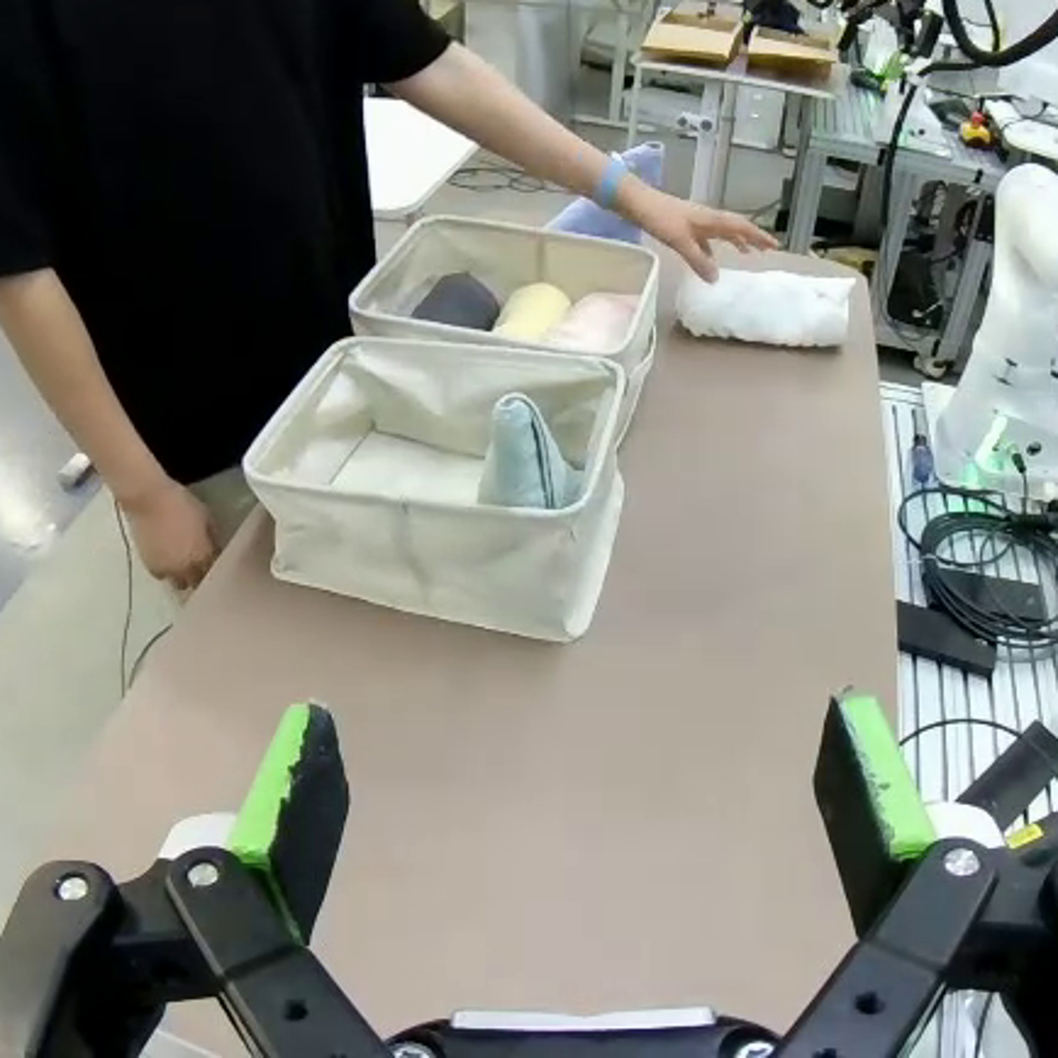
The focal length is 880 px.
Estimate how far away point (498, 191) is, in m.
3.852
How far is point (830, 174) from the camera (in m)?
3.175
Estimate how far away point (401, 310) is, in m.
0.958
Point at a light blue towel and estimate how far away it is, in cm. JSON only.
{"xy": [527, 474], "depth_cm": 62.4}
